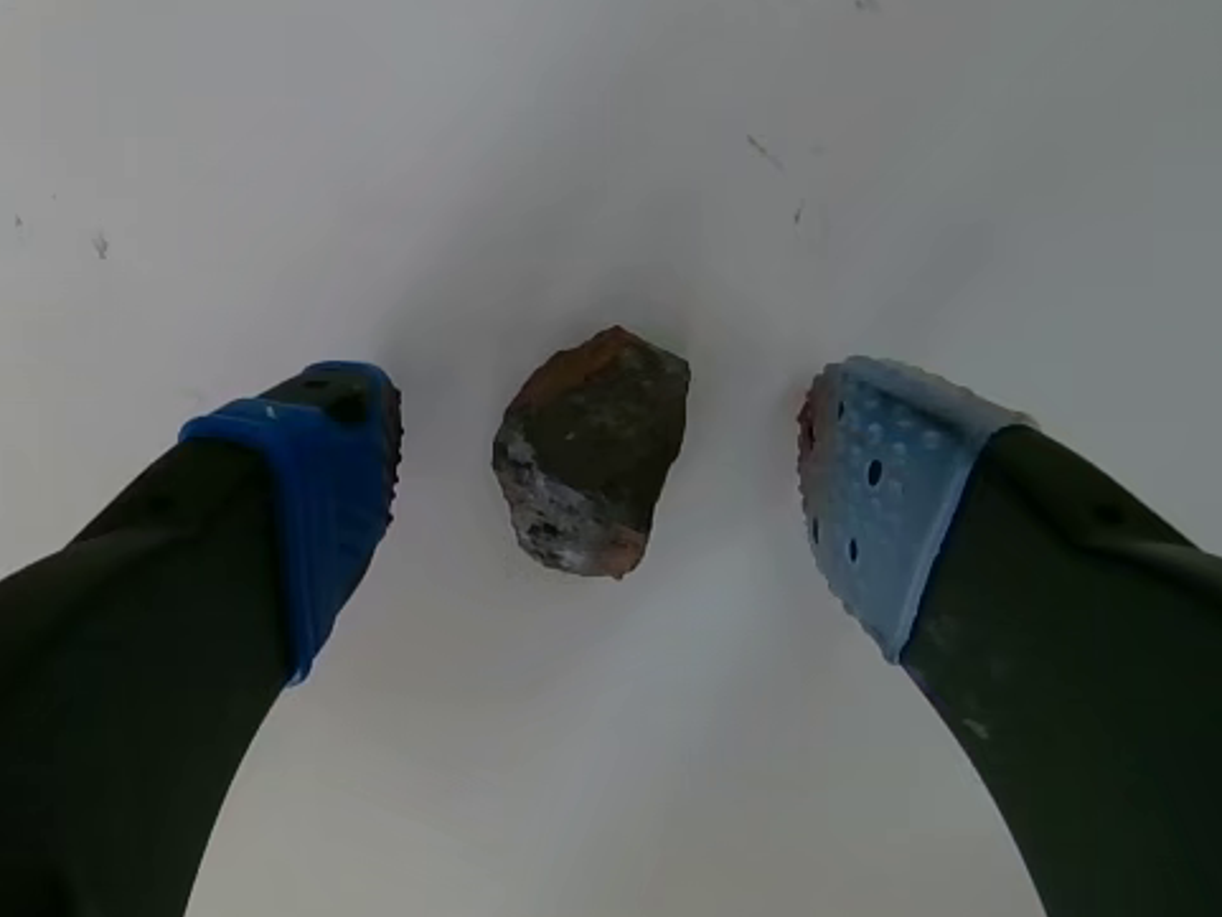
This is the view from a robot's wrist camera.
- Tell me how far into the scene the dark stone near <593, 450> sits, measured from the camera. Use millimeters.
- Around 106 mm
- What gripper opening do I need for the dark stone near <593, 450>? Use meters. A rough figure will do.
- Around 0.02 m
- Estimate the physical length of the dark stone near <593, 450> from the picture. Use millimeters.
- Around 28 mm
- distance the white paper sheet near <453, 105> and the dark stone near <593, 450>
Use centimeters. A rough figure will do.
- Around 4 cm
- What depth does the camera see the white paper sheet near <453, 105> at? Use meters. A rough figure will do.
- Around 0.11 m
